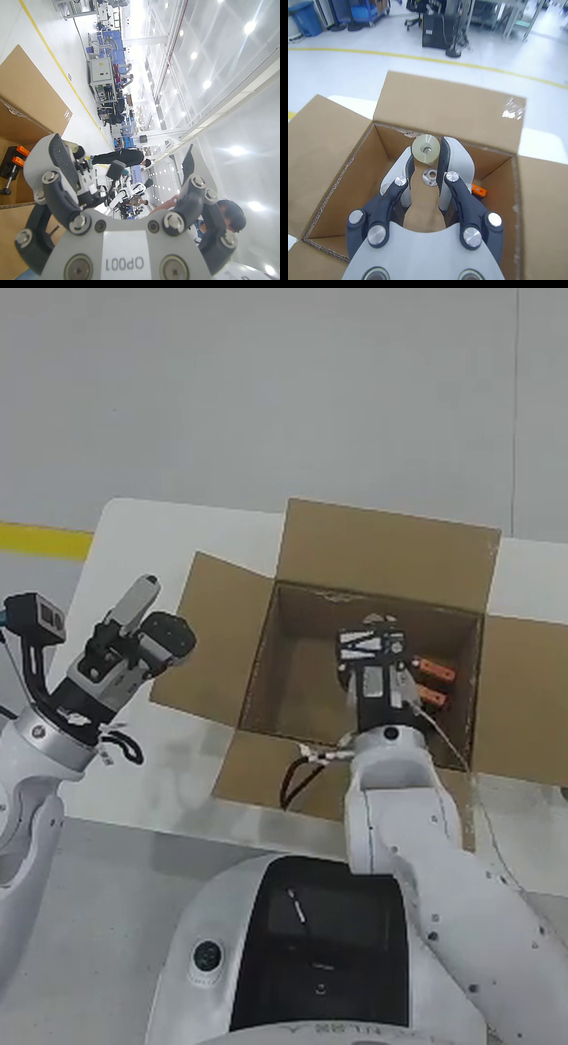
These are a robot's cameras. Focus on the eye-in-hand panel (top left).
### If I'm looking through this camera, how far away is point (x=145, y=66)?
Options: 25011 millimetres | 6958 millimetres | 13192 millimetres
6958 millimetres

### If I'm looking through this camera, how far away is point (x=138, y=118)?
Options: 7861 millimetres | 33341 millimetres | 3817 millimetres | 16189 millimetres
7861 millimetres

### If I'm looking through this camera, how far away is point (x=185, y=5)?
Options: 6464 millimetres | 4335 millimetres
4335 millimetres

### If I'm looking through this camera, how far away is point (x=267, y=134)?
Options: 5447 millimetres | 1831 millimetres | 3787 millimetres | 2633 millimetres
2633 millimetres

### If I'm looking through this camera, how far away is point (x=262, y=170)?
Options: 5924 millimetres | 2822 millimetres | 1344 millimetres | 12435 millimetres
2822 millimetres

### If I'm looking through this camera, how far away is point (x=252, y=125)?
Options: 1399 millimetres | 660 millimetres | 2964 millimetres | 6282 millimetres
2964 millimetres

